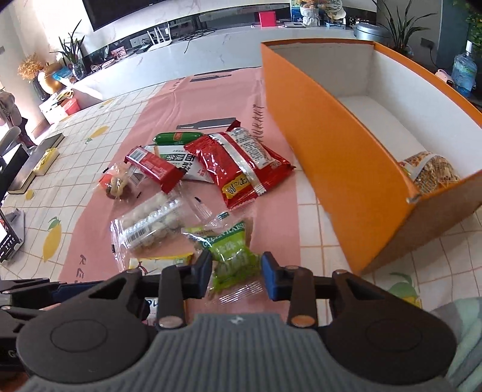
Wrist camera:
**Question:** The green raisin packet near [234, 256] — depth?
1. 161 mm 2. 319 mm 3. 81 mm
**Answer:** 1

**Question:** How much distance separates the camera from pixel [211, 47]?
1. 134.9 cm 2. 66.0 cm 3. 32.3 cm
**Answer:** 1

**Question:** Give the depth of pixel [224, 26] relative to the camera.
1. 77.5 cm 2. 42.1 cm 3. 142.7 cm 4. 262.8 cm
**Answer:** 3

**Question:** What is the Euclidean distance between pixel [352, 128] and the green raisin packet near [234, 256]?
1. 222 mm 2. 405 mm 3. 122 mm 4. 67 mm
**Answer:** 3

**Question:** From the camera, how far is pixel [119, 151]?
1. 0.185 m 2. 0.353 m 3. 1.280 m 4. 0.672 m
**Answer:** 2

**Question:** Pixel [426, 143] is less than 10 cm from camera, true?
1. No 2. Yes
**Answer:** 1

